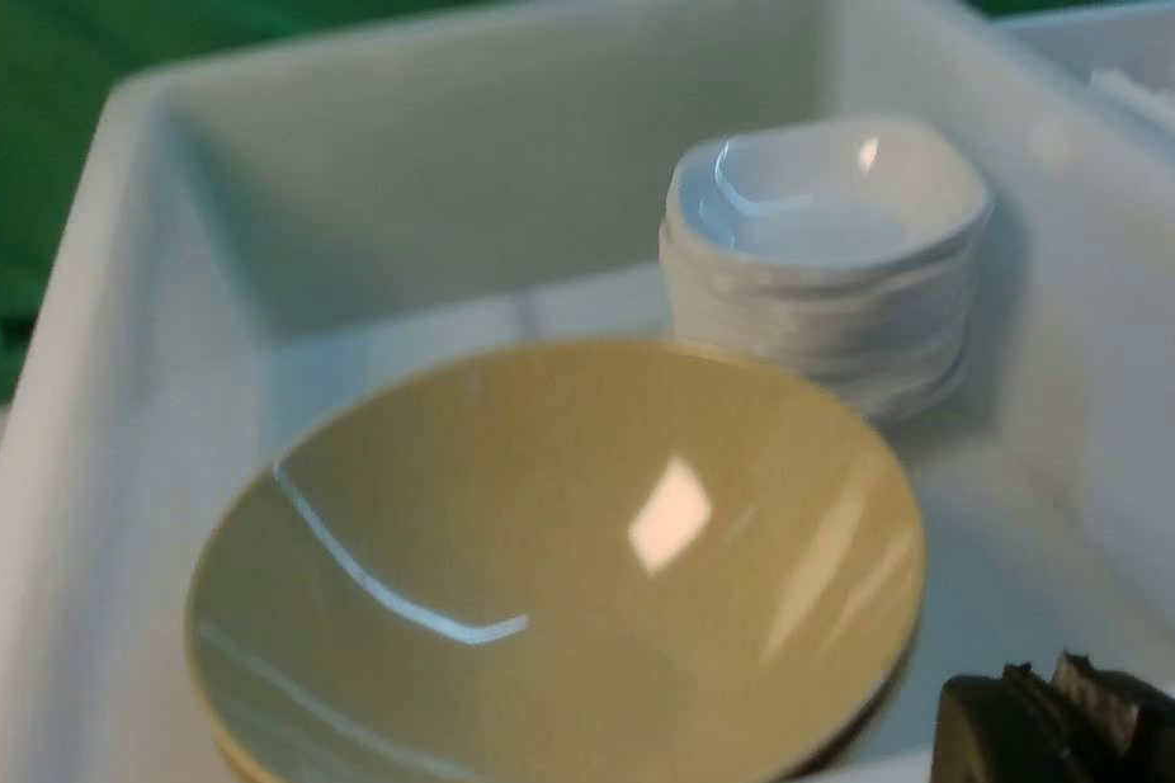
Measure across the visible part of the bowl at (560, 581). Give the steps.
True size ≈ 21.3 cm
Edges: (199, 693), (909, 488)
Size in the image = √((909 - 199)² + (693 - 488)²) = 739 px
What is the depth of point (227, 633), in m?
0.349
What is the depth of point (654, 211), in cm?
65.6
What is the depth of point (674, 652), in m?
0.405
